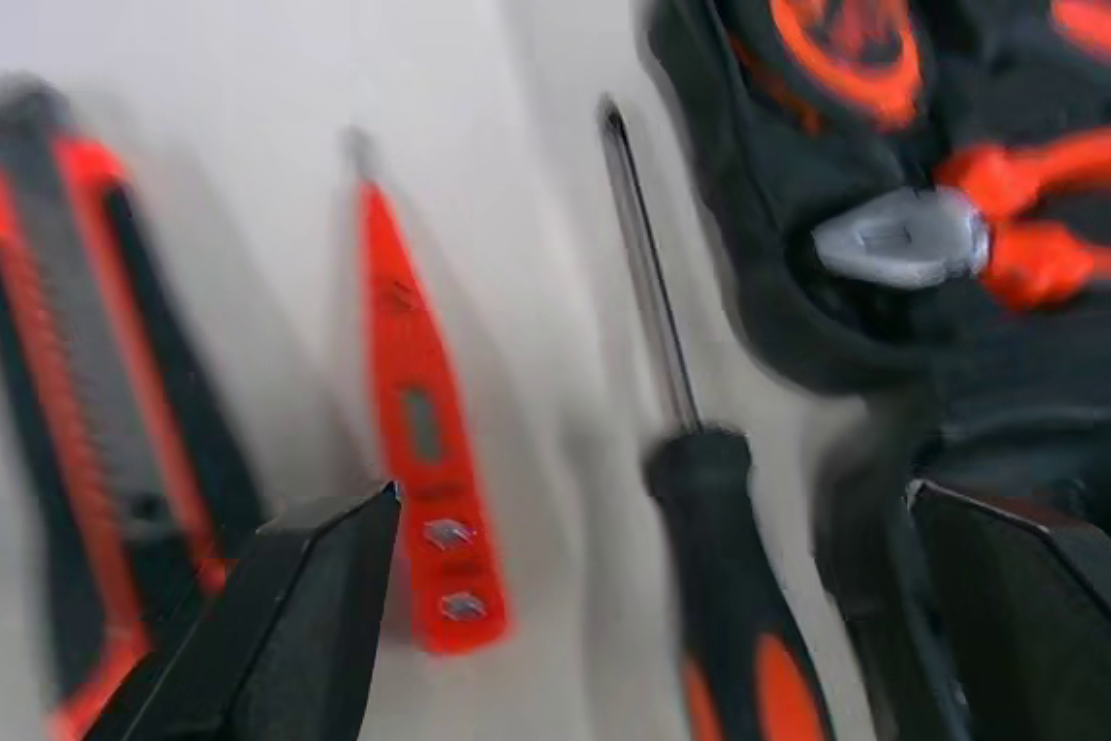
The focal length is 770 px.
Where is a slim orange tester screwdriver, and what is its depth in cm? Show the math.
Location: (452, 557)
Edge pixels: (375, 397), (456, 383)
Size in pixels = √((456 - 375)² + (397 - 383)²) = 82 px
Physical size ≈ 1.6 cm
Distance from the camera = focal length × physical size / size in pixels = 770 × 1.6 / 82 = 15.0 cm
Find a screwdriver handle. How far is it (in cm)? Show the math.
Location: (762, 732)
Edge pixels: (684, 685), (805, 649)
Size in pixels = √((805 - 684)² + (685 - 649)²) = 126 px
Physical size ≈ 2.3 cm
Distance from the camera = focal length × physical size / size in pixels = 770 × 2.3 / 126 = 14.1 cm
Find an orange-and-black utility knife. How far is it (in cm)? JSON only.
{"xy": [142, 480], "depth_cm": 12.8}
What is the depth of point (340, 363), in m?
0.155
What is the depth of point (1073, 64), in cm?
20.6
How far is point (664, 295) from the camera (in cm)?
17.7
